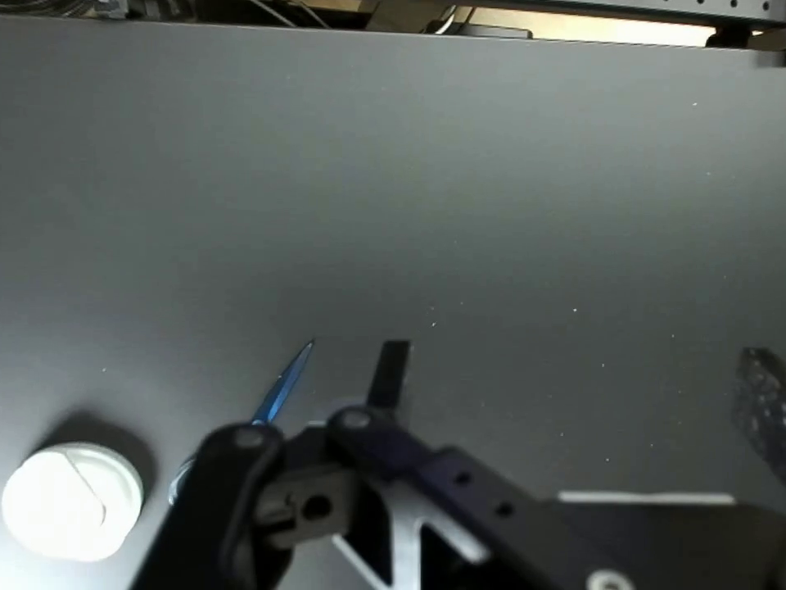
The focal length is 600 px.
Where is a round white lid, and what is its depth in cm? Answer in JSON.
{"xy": [74, 501], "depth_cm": 42.8}
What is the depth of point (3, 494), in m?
0.430
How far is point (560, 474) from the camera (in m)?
0.549
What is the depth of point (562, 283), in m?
0.499
